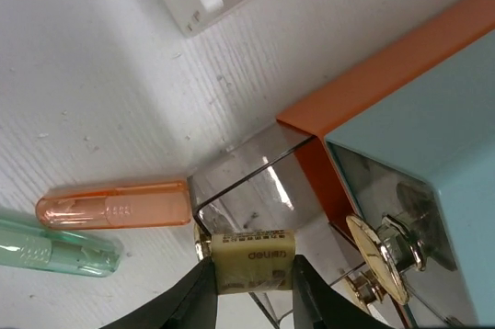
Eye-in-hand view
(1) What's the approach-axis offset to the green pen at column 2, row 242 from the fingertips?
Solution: Approximately 0.036 m
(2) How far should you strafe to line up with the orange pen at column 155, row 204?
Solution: 0.060 m to the left
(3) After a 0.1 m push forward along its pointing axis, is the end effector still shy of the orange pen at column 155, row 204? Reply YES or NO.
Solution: NO
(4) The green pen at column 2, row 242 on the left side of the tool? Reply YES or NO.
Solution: YES
